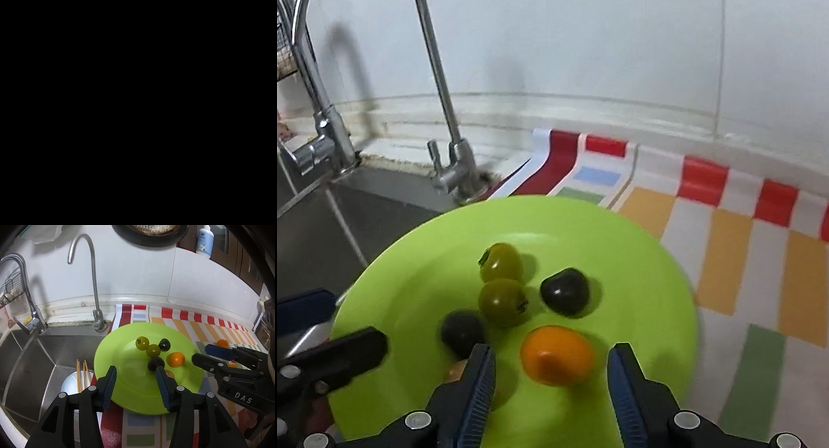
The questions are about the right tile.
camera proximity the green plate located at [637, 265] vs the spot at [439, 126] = The green plate located at [637, 265].
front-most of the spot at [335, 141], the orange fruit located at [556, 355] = The orange fruit located at [556, 355].
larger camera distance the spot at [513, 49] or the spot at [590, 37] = The spot at [513, 49].
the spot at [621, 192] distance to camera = 30.5 centimeters.
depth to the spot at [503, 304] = 18.9 centimeters.
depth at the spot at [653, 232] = 25.8 centimeters.
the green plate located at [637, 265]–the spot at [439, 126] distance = 34.4 centimeters.
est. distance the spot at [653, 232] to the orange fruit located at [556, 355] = 13.9 centimeters.
